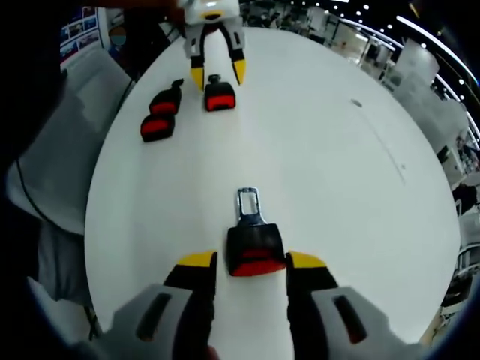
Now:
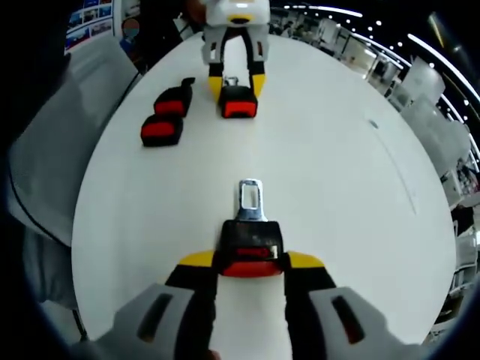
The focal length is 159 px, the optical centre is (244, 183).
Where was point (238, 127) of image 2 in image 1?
[222, 118]
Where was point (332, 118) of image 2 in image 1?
[313, 101]
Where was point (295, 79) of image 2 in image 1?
[278, 69]
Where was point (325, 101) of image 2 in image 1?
[307, 86]
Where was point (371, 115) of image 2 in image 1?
[357, 96]
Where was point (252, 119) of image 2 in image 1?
[233, 110]
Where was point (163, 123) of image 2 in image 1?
[158, 121]
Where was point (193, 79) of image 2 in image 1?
[181, 81]
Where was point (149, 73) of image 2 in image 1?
[142, 79]
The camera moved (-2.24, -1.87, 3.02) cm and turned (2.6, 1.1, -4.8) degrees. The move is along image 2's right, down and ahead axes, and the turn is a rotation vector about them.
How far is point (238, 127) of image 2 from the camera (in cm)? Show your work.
In image 1: (222, 118)
Lens distortion: small
Without the rotation = (222, 118) rotated by (-2.6, -1.1, 4.8) degrees = (224, 124)
Shift in x = 224 - 238 = -14 px
Pixels from centre = 224 - 244 = -20 px
Depth = (focal length × move right - pixels from centre × move ahead) / shift = (159 × (-2.24) - (-20) × 3.02) / (-14) = (-356.16 - (-60.4)) / (-14) = -295.76 / (-14) = 21.1 cm
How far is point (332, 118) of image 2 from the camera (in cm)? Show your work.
In image 1: (313, 101)
Lens distortion: too large to triangulate
Depth ≈ 26.6 cm
